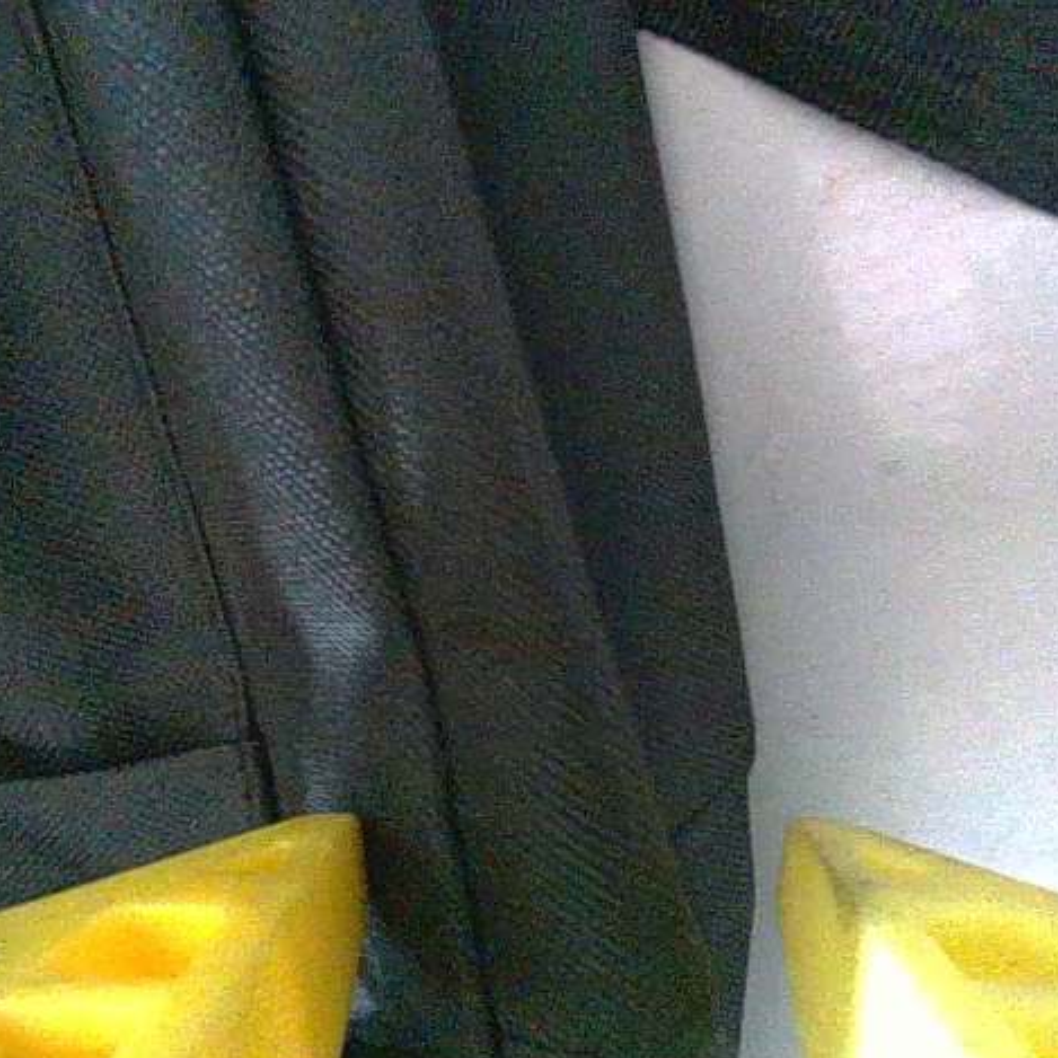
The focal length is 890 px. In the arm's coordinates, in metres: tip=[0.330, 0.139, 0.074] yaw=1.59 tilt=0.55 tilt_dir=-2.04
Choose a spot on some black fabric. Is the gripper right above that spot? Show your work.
Black fabric: at (1020, 91)
Where the gripper would land: (574, 858)
Gap right in the image ≈ 0.033 m
Gap up in the image ≈ 0.084 m
Image right, in the arm's axes = (cos(yaw), sin(yaw)) = (cos(1.59), sin(1.59)) = (-0.019, 1.000)
Image up, in the arm's axes = (-sin(yaw), cos(yaw)) = (-1.000, -0.019)
Move = gap right × image right + gap up × image up = 0.033 × (-0.019, 1.000) + 0.084 × (-1.000, -0.019) = (-0.085, 0.031) m
New position = tip + move = (0.330, 0.139) + (-0.085, 0.031) = (0.245, 0.170) m
Distance to move = √((-0.085)² + 0.031²) = 0.090 m
Lined up (within 0.02 m)? 0.090 ≥ 0.02, so no
